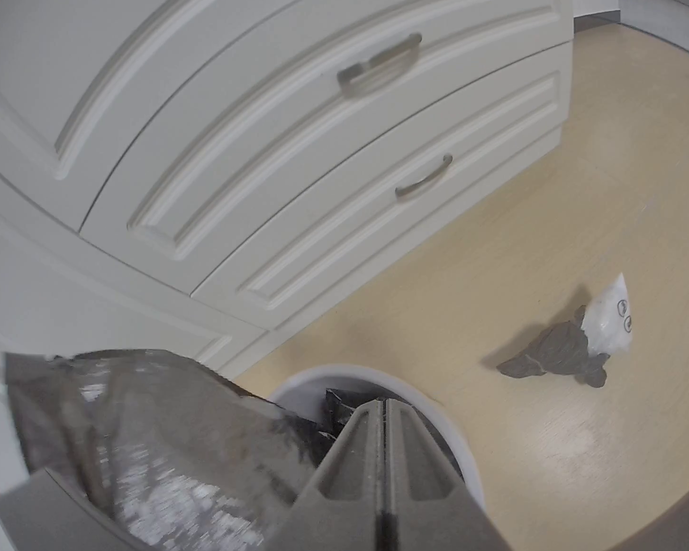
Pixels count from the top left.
Pick the farther one: point 389,181 or point 248,306.
point 248,306

Pick the farther one: point 506,325 or point 500,458.
point 506,325

Pick the farther one: point 483,159 or point 326,306.
point 326,306

distance from camera to point 396,244, in millimetres?
465 mm

